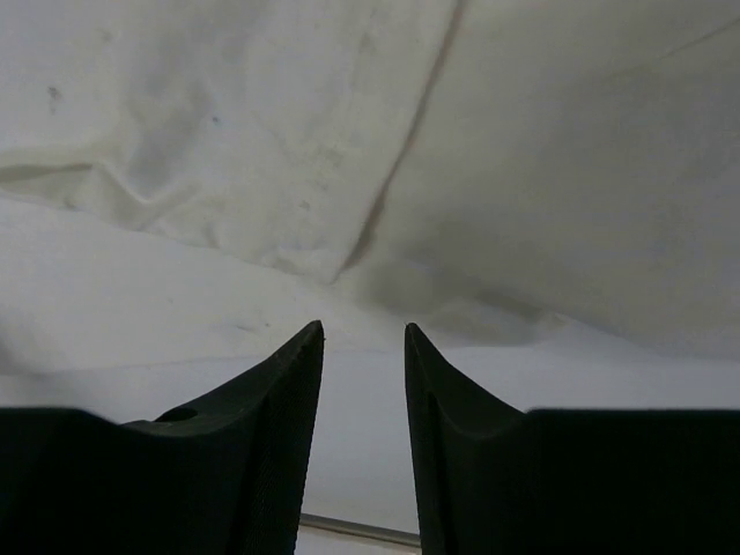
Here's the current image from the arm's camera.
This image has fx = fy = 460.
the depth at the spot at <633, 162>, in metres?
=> About 0.12 m.
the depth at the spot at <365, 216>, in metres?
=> About 0.15 m.
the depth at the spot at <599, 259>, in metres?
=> About 0.14 m.
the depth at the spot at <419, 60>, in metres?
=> About 0.12 m.
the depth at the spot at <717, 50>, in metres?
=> About 0.10 m.
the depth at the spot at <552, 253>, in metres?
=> About 0.14 m.
